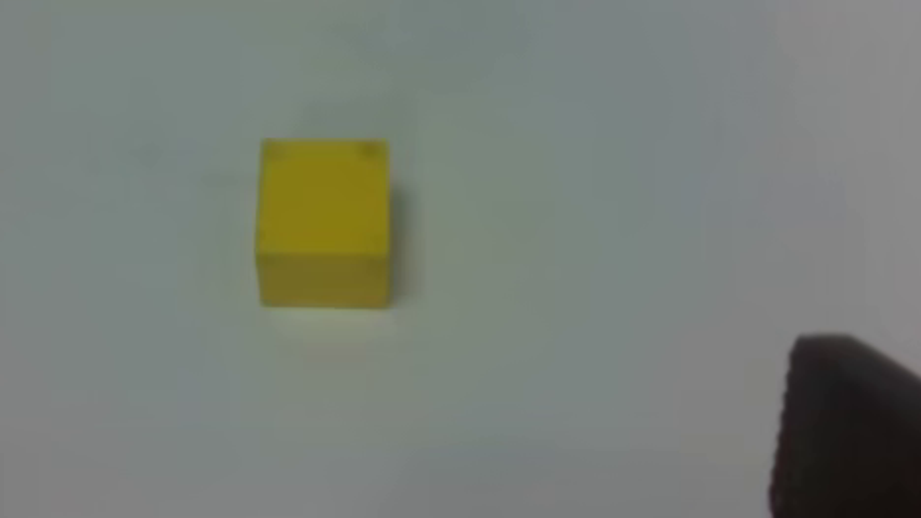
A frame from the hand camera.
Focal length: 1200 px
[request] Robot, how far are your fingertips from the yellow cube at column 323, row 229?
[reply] 23.2 cm
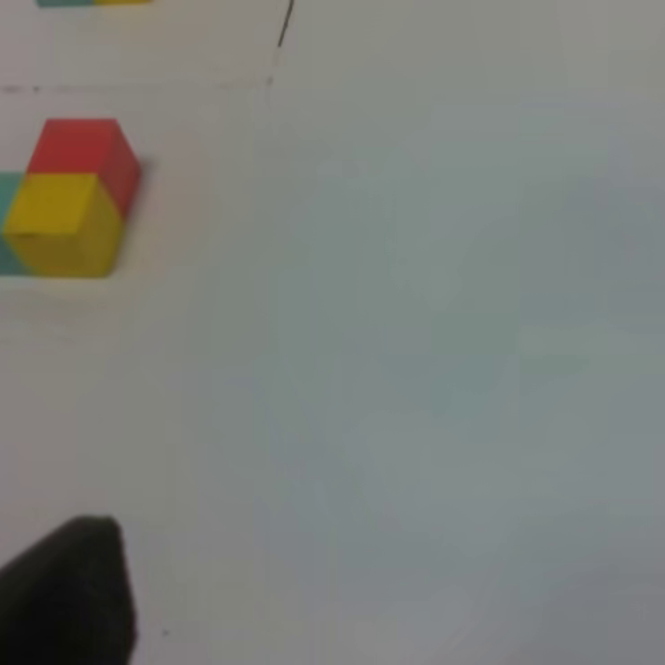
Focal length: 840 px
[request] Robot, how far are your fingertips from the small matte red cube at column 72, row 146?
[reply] 41.5 cm
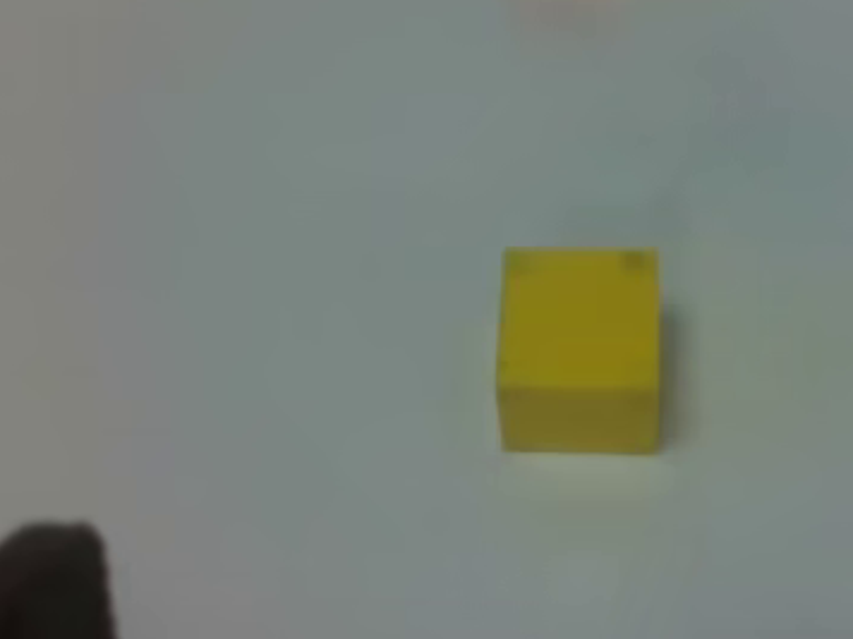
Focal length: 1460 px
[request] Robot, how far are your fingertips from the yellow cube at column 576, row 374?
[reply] 23.0 cm
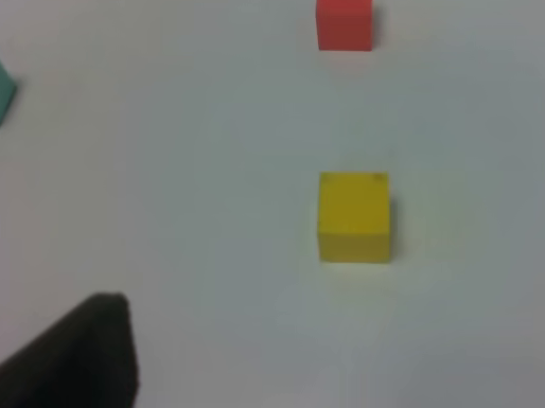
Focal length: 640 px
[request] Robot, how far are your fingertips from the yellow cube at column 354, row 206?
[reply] 23.7 cm
